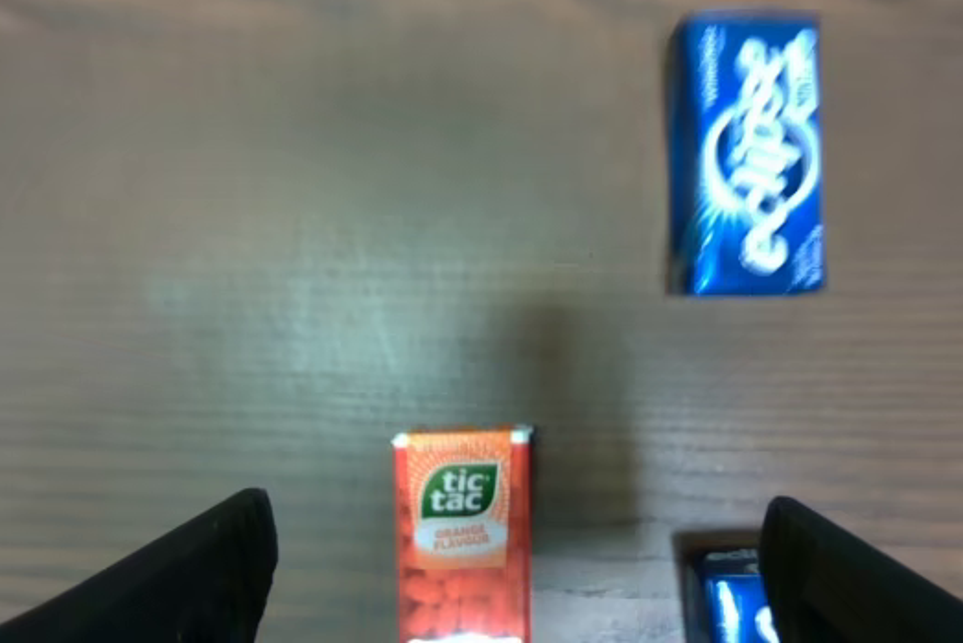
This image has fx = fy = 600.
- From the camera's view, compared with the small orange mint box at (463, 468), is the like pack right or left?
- Right.
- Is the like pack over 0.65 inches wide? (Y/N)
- Y.
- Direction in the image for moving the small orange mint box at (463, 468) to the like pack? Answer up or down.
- Up.
